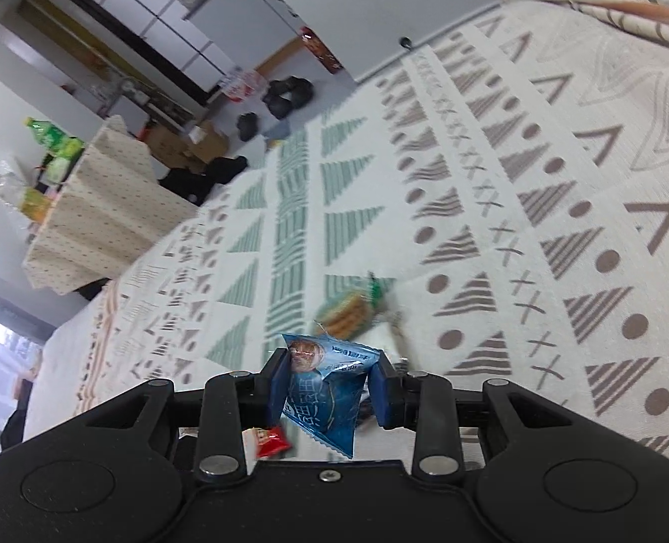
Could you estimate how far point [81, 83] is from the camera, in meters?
2.25 meters, roughly.
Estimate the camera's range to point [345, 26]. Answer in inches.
47 inches from the camera.
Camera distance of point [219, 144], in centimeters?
197 centimeters from the camera.
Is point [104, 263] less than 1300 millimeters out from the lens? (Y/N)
Y
